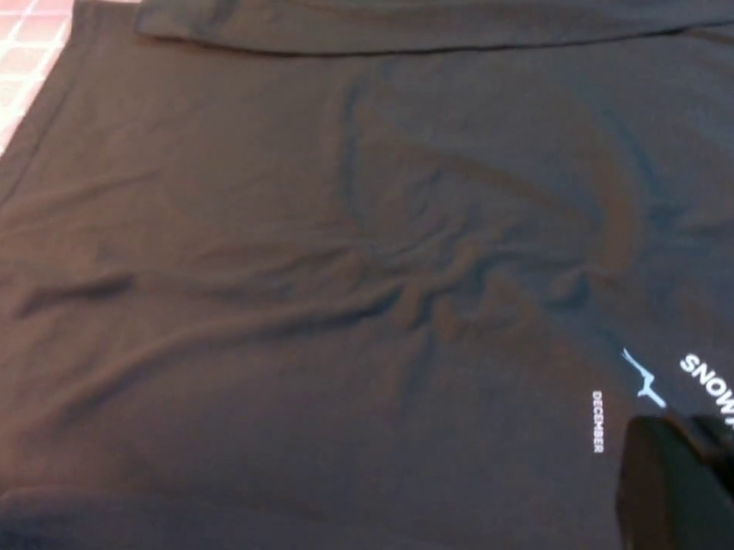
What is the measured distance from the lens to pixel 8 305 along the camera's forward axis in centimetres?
47.1

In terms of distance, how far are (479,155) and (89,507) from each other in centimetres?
30.9

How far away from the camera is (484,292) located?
398 mm

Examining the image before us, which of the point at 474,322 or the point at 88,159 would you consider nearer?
the point at 474,322

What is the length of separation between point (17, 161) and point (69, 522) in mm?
295

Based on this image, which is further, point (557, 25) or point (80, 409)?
point (557, 25)

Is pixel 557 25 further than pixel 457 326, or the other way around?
pixel 557 25

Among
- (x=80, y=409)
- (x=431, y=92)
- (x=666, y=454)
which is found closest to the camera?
(x=666, y=454)

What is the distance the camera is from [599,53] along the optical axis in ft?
1.581

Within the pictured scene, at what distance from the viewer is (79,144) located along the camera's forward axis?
0.545 metres

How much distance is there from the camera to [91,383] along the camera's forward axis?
0.424 metres

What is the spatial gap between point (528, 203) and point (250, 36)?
0.931 ft

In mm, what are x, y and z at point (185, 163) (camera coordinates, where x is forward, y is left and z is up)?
(510, 129, 79)

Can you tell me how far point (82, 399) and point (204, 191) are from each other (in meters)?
0.159

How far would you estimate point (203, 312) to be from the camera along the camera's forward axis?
0.435 metres

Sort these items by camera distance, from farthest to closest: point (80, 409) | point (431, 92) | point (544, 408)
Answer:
1. point (431, 92)
2. point (80, 409)
3. point (544, 408)

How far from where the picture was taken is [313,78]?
53.0cm

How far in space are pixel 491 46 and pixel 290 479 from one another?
0.337m

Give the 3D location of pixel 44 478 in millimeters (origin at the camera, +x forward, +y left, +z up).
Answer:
(396, 176, -112)

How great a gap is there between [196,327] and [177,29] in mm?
293

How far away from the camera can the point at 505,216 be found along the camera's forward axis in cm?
42.4

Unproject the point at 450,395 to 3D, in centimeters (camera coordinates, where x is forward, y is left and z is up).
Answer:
(36.8, -4.5, -6.5)

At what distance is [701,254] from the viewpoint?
14.90 inches
